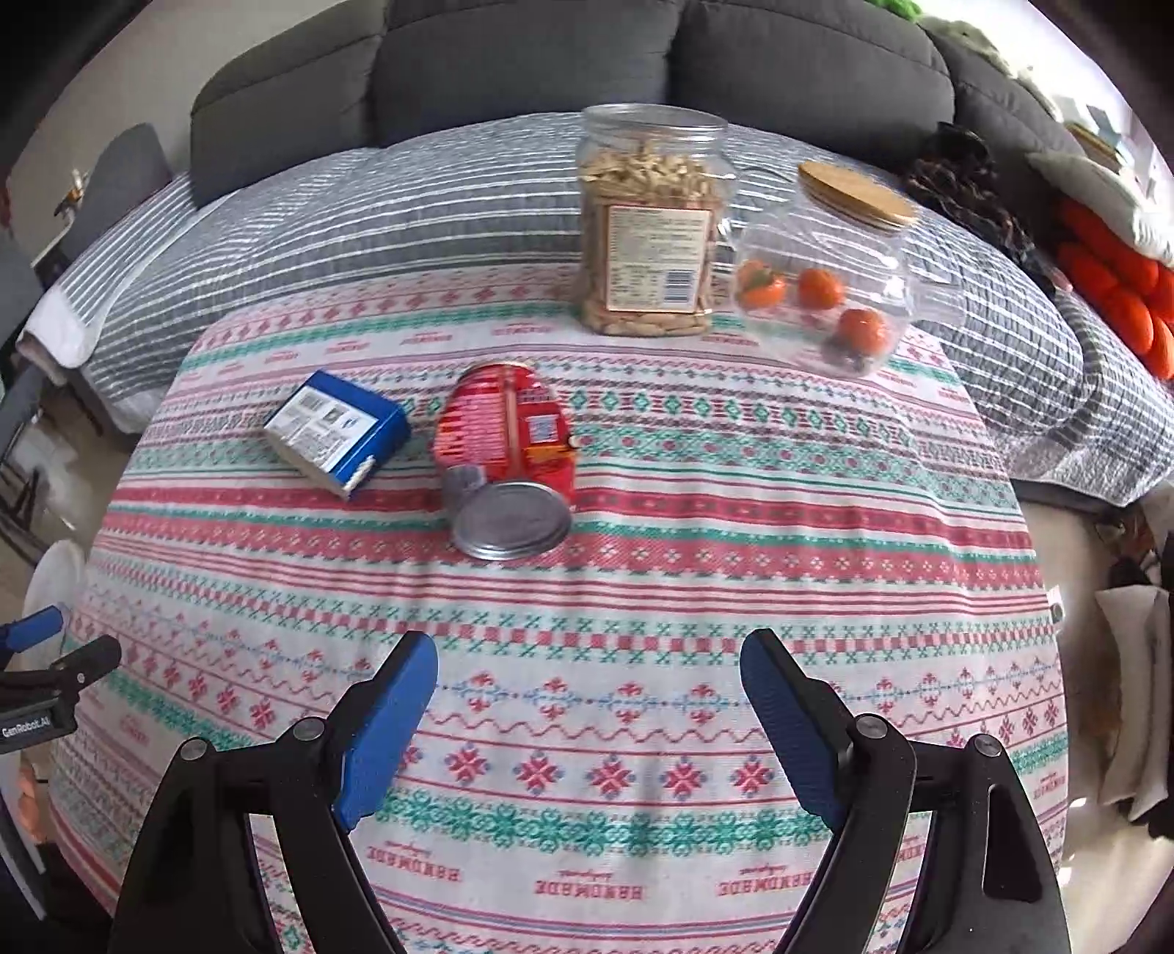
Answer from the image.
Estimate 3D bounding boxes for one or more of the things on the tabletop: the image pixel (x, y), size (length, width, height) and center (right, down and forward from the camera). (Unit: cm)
1. red tin can: [504, 450], [8.0, 6.0, 4.7], [-3.6, -0.7, 20.4] cm

